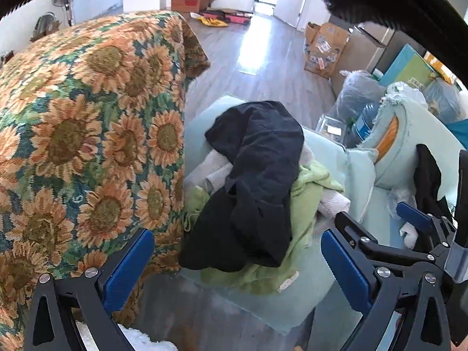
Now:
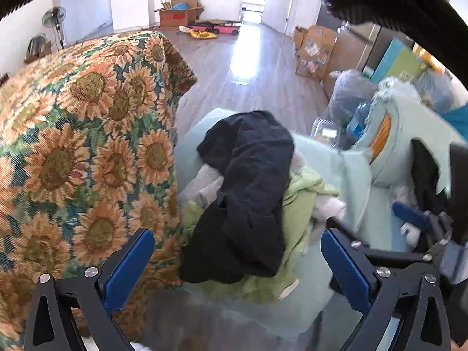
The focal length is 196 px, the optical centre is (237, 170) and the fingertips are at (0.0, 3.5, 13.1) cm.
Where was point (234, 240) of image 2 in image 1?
[240, 228]
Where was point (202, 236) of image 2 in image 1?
[207, 221]
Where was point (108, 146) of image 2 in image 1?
[121, 122]
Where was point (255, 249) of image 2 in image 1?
[261, 238]
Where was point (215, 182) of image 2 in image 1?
[223, 169]
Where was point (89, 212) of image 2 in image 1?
[97, 190]
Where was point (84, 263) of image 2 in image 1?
[86, 244]
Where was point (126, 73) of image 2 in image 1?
[145, 50]
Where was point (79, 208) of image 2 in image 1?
[86, 186]
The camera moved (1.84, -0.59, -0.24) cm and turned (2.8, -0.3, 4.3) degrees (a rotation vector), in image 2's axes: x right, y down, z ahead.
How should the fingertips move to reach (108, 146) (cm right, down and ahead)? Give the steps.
Match in image 1: (121, 122)
Lens distortion: too large to triangulate
Depth by eye ≈ 18.2 cm
Right of the camera ≈ -14.3 cm
Down from the camera ≈ -2.6 cm
Offset = (right, down, depth) - fingertips = (-14.3, -2.6, 18.2) - (0.0, 3.5, 13.1) = (-14.3, -6.1, 5.1) cm
Between the fingers? no
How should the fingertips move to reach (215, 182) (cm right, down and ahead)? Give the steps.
Match in image 1: (223, 169)
Lens distortion: small
With the camera's turn undone = (223, 169) rotated by (-2.8, 0.3, -4.3) degrees = (224, 180)
Parallax in x = 224 - 215 = 9 px, too small to triangulate
Depth by eye ≈ 38.9 cm
Right of the camera = (x - centre x) × depth / focal length = (215 - 237) × 38.9 / 196 = -4.4 cm
Down from the camera = (y - centre y) × depth / focal length = (182 - 170) × 38.9 / 196 = 2.4 cm
Offset = (right, down, depth) - fingertips = (-4.4, 2.4, 38.9) - (0.0, 3.5, 13.1) = (-4.4, -1.1, 25.8) cm
Between the fingers? no
